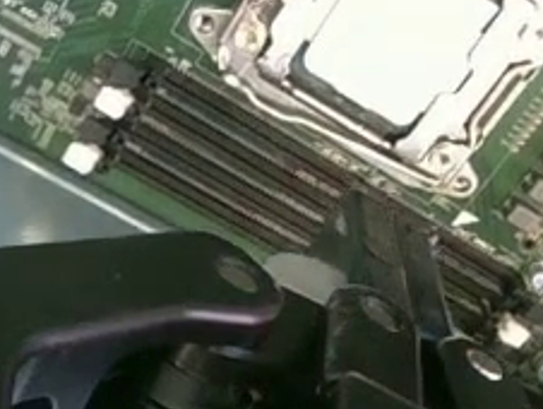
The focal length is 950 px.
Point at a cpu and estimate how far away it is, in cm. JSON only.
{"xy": [404, 37], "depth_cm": 27.4}
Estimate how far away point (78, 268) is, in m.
0.10
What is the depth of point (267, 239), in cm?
31.4
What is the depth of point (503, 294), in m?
0.32
